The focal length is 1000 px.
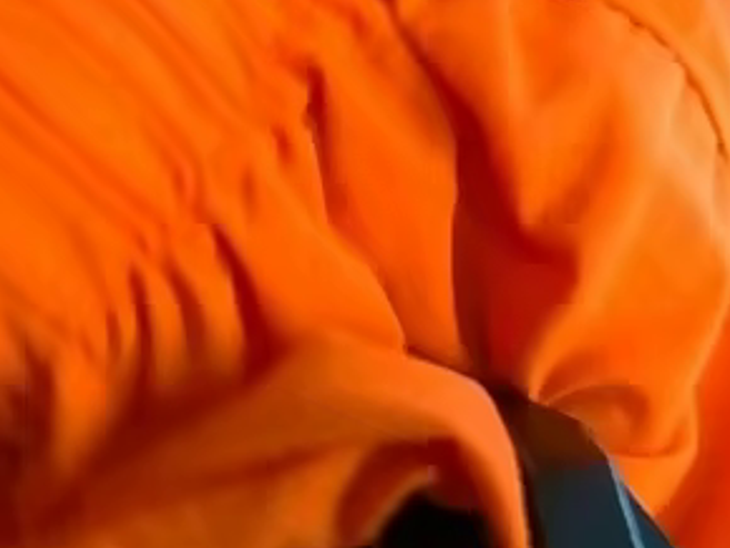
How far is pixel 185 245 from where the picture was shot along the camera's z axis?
72mm

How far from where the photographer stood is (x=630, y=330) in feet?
0.29

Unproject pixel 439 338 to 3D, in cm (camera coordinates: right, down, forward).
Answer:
(0.6, 0.5, 8.2)

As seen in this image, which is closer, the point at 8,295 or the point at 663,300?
the point at 8,295

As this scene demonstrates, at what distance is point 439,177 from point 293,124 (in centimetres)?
1.3

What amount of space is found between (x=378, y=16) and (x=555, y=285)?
2.6cm

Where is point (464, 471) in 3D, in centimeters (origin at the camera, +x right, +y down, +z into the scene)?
(0.7, 1.3, 6.6)

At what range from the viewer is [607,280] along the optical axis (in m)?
0.09

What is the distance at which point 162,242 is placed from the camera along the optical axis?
2.80 inches

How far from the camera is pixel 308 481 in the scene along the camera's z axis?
65 mm

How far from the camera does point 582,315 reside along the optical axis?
3.32 inches

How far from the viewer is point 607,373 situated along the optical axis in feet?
0.29

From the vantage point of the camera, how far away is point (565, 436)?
71 millimetres

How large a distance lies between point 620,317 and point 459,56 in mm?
27

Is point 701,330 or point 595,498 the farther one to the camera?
point 701,330

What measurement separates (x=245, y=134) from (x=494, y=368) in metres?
0.03

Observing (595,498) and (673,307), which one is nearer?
(595,498)

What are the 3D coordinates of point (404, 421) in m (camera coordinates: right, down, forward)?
(0.003, 0.010, 0.066)

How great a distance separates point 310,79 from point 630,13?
0.110 ft

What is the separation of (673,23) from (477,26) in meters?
0.03

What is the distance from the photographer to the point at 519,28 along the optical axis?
0.09m
